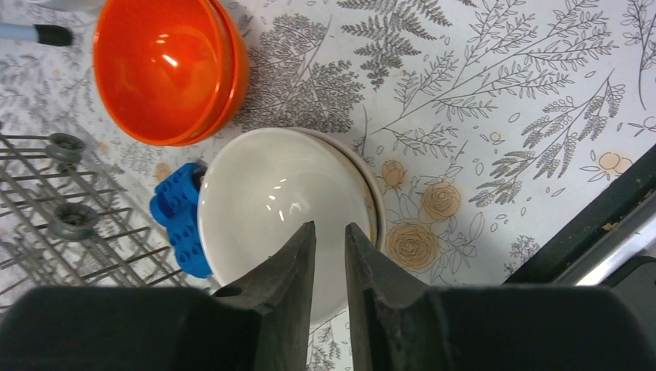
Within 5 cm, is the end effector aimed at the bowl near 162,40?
No
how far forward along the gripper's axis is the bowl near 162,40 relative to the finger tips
16.3 cm in the pointing direction.
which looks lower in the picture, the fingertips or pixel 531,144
The fingertips are lower in the picture.
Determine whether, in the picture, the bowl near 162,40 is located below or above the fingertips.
The bowl near 162,40 appears above the fingertips in the picture.
